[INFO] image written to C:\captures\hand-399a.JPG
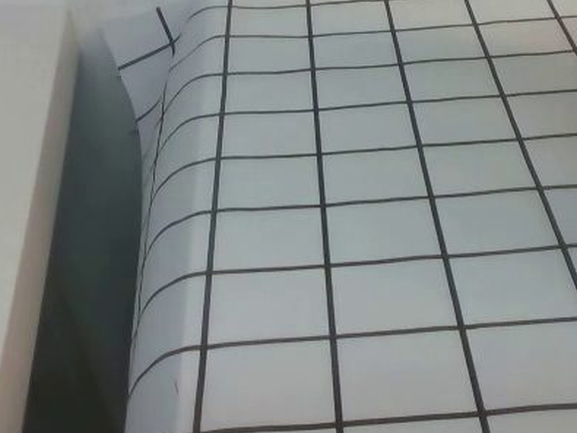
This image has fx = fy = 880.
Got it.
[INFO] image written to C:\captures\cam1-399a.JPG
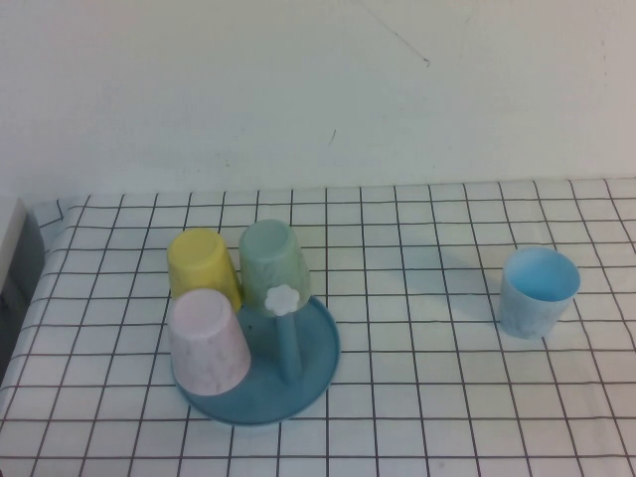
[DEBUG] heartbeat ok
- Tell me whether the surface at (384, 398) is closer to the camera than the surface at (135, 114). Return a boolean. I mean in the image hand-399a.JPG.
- True
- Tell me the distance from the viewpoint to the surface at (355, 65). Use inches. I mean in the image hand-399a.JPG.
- 19.8 inches
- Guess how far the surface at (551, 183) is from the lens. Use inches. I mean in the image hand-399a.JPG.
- 16.0 inches
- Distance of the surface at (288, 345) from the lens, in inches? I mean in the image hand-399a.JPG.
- 13.4 inches
